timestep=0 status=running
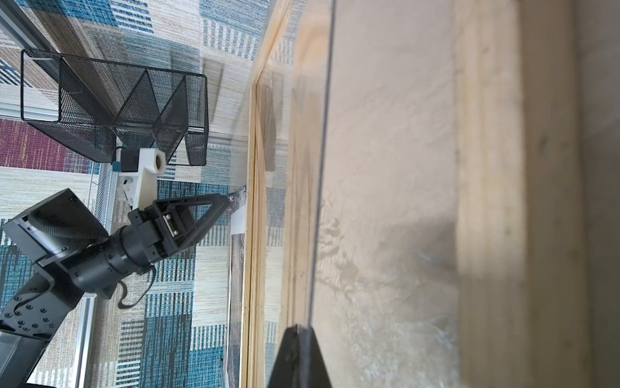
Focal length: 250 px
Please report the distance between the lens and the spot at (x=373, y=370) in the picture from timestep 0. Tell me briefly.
Estimated at 11.7cm.
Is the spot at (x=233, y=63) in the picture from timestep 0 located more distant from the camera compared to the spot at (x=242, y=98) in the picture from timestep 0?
No
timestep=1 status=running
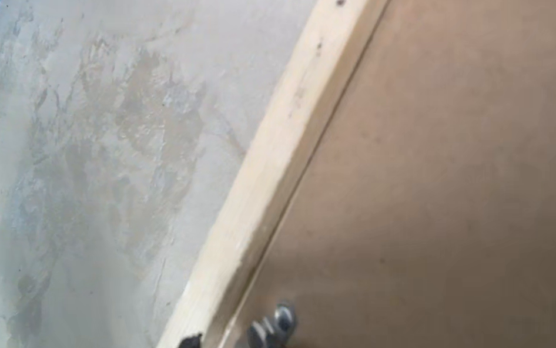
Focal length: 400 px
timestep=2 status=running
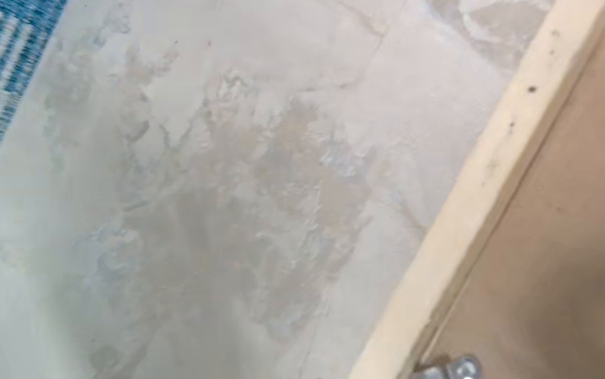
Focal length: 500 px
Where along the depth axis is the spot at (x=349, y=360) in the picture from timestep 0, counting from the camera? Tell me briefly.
It's 13.6cm away.
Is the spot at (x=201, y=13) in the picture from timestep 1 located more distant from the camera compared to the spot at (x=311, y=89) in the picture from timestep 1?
Yes
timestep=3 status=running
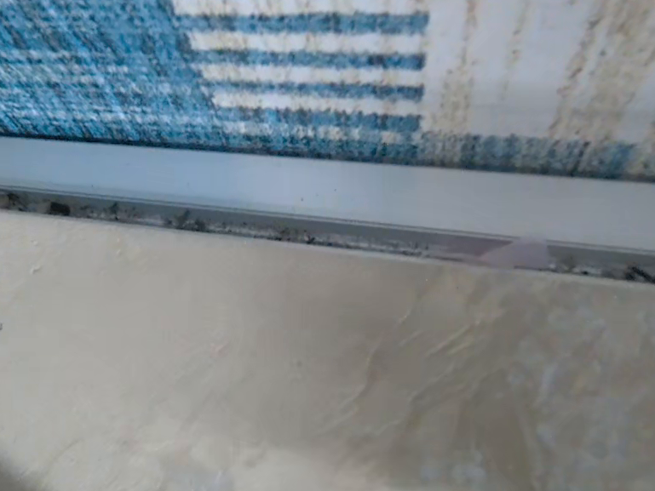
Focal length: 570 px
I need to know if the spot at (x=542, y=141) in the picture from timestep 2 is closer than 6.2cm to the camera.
No
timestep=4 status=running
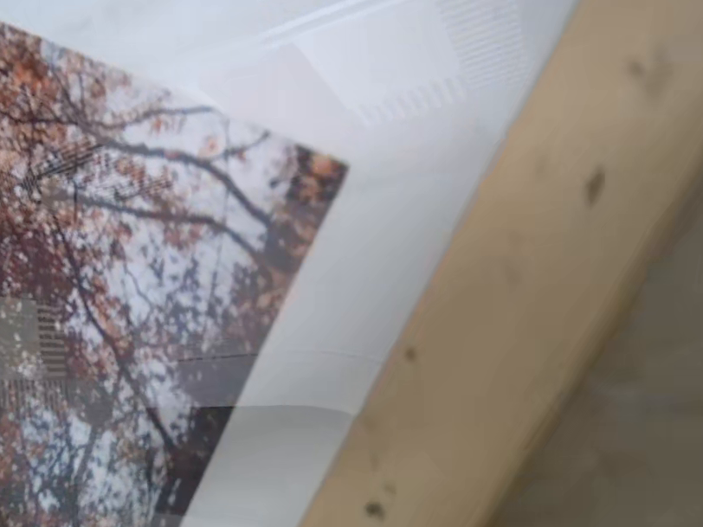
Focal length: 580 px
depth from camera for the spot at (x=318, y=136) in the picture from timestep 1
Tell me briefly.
Roughly 11.4cm from the viewpoint.
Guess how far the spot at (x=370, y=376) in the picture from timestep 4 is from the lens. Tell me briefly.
About 10.0cm from the camera.
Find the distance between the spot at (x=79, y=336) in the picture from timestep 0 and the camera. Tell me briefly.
Maybe 69.3cm.
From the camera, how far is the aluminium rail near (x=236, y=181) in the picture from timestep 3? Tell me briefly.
Around 20.3cm.
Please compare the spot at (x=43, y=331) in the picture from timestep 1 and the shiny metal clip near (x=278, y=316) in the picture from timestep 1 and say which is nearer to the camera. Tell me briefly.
Going with the shiny metal clip near (x=278, y=316) in the picture from timestep 1.
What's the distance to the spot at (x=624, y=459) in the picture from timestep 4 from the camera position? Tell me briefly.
About 9.3cm.
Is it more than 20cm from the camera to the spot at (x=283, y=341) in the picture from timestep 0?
No
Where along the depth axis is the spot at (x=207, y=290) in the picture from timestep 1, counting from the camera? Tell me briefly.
13.0cm from the camera.
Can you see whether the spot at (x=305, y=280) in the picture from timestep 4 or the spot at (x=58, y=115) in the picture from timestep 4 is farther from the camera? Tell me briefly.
The spot at (x=58, y=115) in the picture from timestep 4 is deeper.
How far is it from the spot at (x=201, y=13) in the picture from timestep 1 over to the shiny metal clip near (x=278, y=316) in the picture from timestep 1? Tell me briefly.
Just about 11.3cm.
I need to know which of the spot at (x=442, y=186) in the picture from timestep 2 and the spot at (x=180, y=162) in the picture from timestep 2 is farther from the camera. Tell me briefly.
The more distant is the spot at (x=180, y=162) in the picture from timestep 2.
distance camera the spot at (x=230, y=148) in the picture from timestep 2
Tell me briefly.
It's 25.6cm away.
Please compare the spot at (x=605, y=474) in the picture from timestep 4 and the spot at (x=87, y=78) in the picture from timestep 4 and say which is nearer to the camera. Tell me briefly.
The nearer one is the spot at (x=605, y=474) in the picture from timestep 4.
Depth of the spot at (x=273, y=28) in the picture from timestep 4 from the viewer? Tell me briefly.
That's 11.4cm.
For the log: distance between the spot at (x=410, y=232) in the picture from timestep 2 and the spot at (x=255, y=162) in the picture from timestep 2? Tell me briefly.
It comes to 9.5cm.
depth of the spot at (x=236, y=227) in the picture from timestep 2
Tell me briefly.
It's about 23.7cm away.
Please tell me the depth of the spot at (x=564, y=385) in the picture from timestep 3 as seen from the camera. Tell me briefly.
About 15.6cm from the camera.
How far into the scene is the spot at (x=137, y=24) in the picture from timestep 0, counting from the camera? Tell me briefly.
It's roughly 46.6cm from the lens.
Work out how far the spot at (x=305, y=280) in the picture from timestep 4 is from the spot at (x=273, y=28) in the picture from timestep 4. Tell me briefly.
My estimate is 4.4cm.
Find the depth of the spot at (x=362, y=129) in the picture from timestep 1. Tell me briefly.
10.5cm, roughly.
